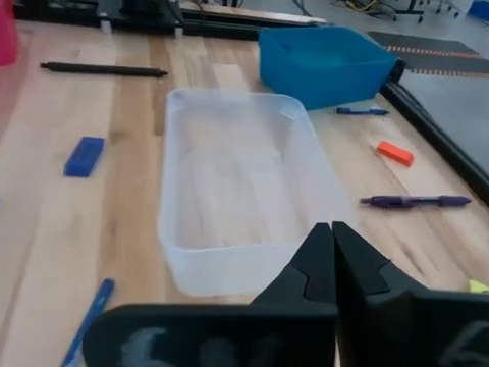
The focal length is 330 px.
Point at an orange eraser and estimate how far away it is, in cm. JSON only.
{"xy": [402, 156], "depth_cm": 41.6}
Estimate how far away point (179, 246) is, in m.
0.261
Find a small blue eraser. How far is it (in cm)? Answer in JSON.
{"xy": [78, 166], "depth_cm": 28.8}
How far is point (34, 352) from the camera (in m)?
0.189
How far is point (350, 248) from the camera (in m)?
0.084
